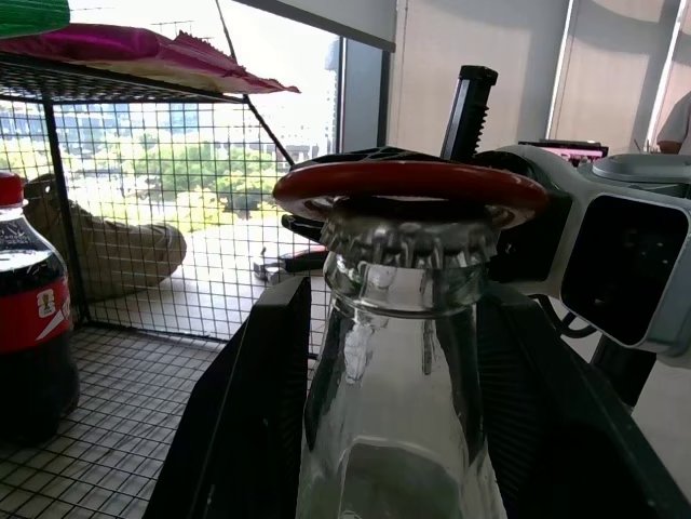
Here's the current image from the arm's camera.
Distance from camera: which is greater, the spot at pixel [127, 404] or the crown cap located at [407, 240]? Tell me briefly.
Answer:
The spot at pixel [127, 404] sits farther back.
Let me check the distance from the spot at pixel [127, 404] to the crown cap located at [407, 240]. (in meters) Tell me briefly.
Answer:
It comes to 0.284 metres.
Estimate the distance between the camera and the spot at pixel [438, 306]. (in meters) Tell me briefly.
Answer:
Looks like 0.080 metres.
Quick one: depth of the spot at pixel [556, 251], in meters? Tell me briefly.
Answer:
The depth is 0.150 metres.
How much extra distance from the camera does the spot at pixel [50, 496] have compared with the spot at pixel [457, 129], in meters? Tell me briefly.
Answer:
Just about 0.051 metres.
